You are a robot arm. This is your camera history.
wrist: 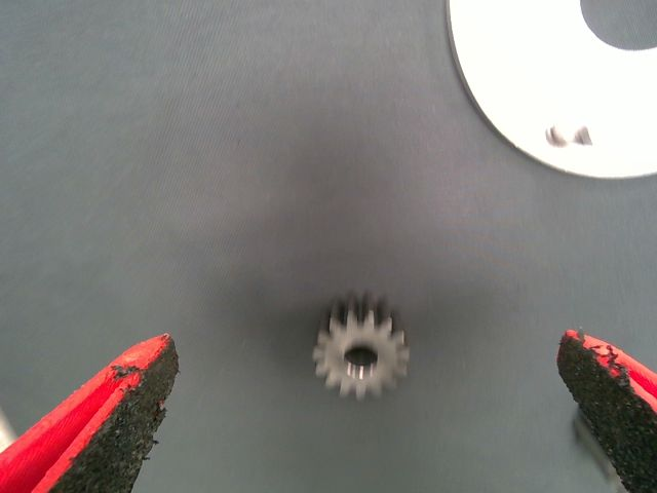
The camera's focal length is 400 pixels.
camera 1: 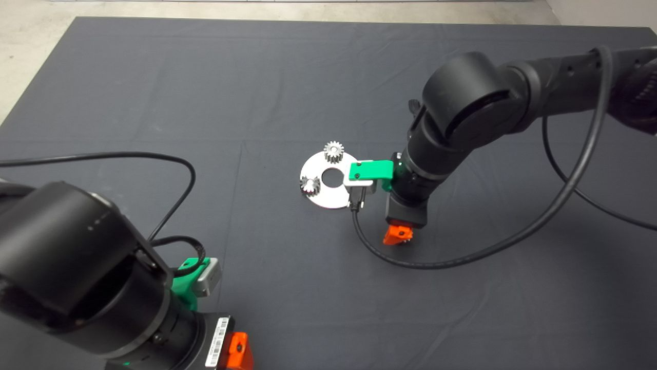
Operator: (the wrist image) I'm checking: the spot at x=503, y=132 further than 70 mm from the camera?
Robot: yes
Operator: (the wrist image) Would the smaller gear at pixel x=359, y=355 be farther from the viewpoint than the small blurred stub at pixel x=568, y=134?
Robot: yes
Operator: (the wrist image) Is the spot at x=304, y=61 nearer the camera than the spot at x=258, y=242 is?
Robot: yes
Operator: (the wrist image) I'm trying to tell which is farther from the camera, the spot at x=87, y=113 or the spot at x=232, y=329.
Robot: the spot at x=232, y=329
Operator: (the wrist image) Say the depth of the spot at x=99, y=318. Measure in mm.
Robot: 190 mm
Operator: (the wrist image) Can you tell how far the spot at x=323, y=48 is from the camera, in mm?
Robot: 144 mm
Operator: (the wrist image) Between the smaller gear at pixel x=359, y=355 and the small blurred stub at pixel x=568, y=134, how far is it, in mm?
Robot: 126 mm
